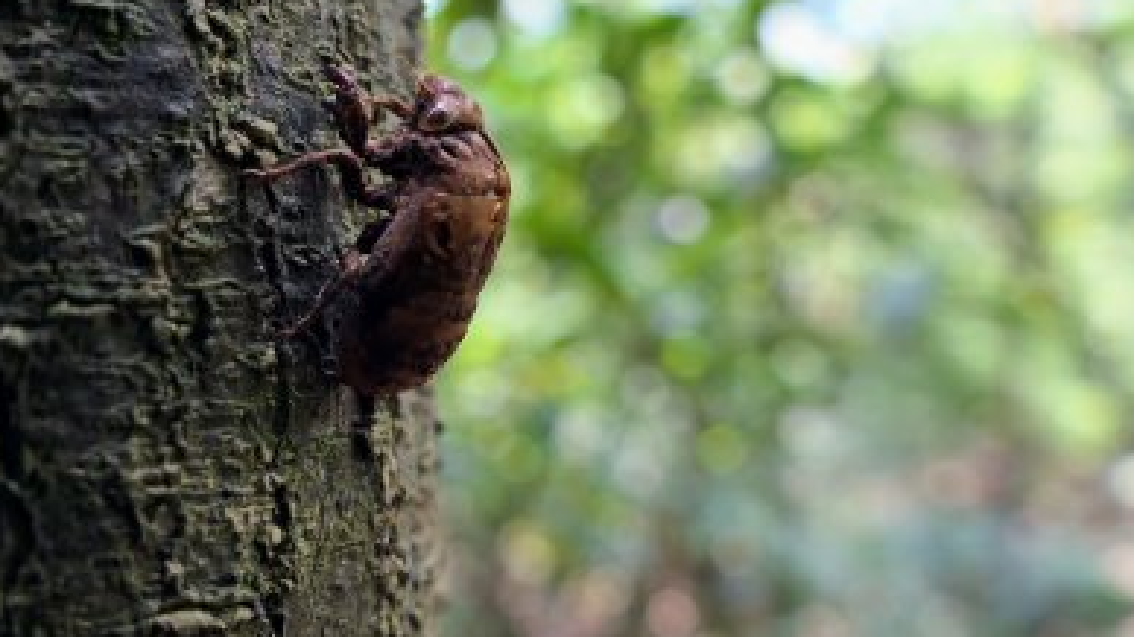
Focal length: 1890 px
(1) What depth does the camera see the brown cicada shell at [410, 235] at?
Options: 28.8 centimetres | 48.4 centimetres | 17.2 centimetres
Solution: 17.2 centimetres
